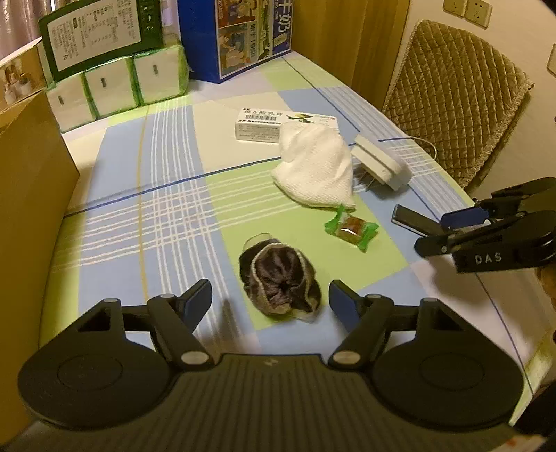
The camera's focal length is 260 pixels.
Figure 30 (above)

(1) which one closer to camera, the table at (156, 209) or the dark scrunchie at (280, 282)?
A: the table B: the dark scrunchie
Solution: B
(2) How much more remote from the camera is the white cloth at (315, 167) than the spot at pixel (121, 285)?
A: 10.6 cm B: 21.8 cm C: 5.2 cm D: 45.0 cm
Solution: C
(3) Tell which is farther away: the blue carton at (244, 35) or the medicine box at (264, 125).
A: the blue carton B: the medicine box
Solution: A
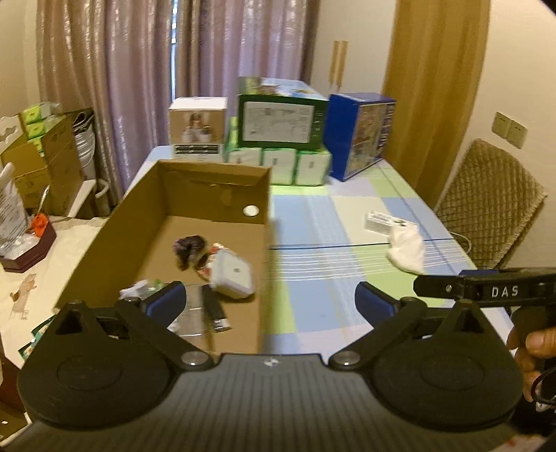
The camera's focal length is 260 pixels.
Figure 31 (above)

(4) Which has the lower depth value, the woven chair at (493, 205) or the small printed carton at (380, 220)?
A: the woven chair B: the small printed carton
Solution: B
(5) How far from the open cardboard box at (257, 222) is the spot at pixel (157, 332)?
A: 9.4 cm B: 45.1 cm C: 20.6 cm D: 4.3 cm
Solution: B
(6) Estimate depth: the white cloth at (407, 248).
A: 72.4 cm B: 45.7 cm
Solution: B
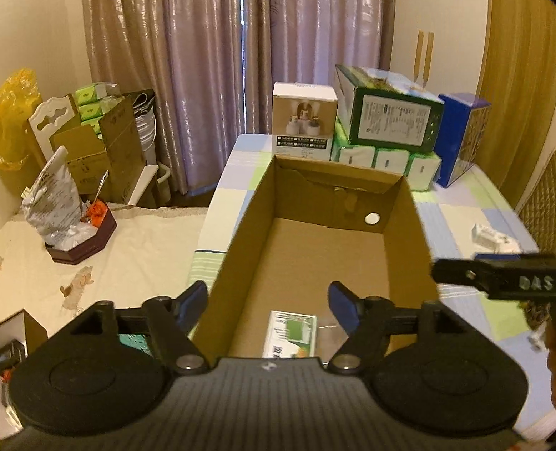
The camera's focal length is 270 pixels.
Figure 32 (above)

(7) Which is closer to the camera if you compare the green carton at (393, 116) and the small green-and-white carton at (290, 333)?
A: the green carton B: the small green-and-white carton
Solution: B
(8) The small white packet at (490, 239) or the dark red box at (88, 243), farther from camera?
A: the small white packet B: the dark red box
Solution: B
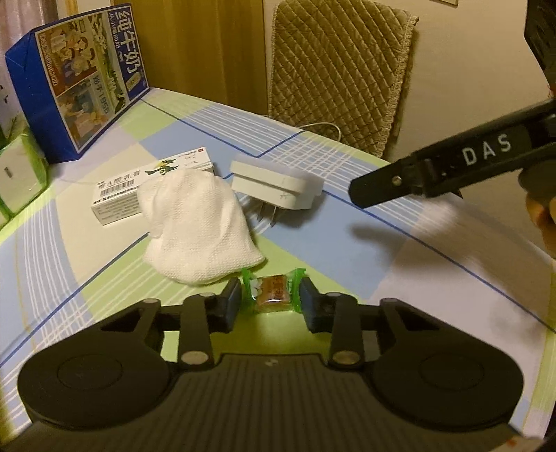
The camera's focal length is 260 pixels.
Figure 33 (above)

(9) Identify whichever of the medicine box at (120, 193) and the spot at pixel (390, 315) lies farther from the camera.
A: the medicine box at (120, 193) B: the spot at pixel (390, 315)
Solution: A
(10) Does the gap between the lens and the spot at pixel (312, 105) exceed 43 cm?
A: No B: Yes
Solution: B
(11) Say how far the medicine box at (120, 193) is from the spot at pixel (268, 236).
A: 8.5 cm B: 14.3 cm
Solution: B
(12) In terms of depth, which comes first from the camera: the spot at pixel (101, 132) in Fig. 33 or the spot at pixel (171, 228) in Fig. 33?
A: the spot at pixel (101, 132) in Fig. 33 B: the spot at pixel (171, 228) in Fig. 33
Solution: B
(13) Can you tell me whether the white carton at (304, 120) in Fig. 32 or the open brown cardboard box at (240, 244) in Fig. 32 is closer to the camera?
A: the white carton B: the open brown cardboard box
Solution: B
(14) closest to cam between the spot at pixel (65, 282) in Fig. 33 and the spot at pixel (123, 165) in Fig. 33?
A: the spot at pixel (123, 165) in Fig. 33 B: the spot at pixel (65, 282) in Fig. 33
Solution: B
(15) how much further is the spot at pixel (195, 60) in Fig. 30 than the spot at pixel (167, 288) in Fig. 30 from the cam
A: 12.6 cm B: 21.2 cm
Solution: B
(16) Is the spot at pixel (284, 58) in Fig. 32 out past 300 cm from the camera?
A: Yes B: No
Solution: B
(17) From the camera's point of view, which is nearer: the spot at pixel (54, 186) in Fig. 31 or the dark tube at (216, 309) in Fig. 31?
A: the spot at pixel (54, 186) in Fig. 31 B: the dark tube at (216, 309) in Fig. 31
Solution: B
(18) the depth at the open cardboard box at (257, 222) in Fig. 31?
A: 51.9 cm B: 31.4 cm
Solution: A
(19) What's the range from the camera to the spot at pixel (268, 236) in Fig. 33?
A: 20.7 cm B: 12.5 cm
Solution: A
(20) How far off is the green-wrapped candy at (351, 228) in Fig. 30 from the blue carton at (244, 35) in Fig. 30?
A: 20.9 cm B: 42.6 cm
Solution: B
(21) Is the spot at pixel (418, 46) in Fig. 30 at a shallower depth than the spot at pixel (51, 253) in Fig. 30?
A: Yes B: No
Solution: B
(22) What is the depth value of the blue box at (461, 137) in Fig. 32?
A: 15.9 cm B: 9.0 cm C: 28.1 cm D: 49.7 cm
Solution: D
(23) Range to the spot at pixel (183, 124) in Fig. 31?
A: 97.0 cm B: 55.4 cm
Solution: B
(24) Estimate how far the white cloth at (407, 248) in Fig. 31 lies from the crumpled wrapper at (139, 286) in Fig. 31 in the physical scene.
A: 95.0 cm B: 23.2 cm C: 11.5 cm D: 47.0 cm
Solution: D
